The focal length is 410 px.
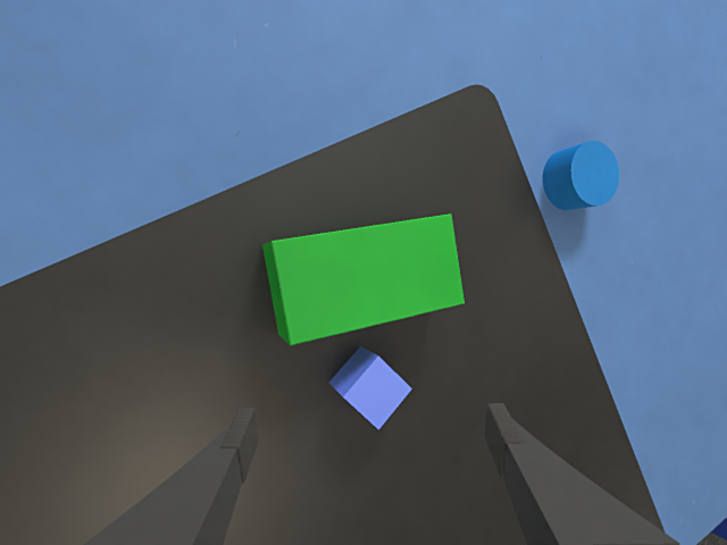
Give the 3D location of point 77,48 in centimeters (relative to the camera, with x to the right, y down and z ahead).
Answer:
(-14.6, -11.5, 21.2)

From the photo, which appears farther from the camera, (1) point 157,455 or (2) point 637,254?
(2) point 637,254

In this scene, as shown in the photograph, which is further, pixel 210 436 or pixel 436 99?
pixel 436 99

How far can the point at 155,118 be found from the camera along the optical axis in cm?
22.5

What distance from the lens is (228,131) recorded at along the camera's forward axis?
23.8 centimetres

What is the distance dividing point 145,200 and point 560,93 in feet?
1.004

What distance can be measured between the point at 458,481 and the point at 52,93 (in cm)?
33.9

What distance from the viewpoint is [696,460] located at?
1.265 feet

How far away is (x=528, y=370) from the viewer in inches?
12.40

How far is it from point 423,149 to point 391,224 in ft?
0.263

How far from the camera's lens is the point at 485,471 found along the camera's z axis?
30.3 cm

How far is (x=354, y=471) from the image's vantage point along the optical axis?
0.877ft

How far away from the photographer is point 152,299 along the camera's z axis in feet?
0.739

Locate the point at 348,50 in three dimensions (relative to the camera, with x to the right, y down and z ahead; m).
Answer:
(-0.010, -0.141, 0.262)

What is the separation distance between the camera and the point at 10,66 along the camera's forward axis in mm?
203

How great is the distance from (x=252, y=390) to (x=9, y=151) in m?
0.173

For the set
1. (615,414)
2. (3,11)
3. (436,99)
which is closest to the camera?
(3,11)
